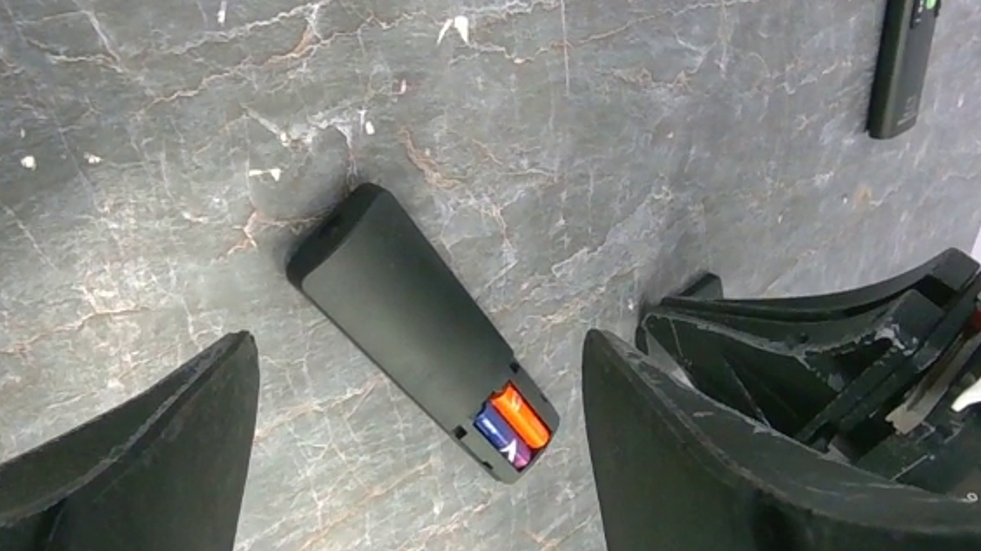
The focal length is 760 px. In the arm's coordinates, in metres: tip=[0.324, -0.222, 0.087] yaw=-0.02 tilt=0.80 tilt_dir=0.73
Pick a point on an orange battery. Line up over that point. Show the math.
Orange battery: at (521, 417)
Spot straight below the gripper: (251, 241)
Gap right in the image ≈ 0.099 m
Gap up in the image ≈ -0.092 m
Image right, in the arm's axes = (cos(yaw), sin(yaw)) = (cos(-0.02), sin(-0.02)) = (1.000, -0.020)
Image up, in the arm's axes = (-sin(yaw), cos(yaw)) = (0.020, 1.000)
Move = gap right × image right + gap up × image up = 0.099 × (1.000, -0.020) + (-0.092) × (0.020, 1.000) = (0.097, -0.094) m
Goal = tip + move = (0.324, -0.222) + (0.097, -0.094) = (0.421, -0.316) m
Length of the move = √(0.097² + (-0.094)²) = 0.135 m
Already lined up (within 0.02 m)? 0.135 ≥ 0.02, so no
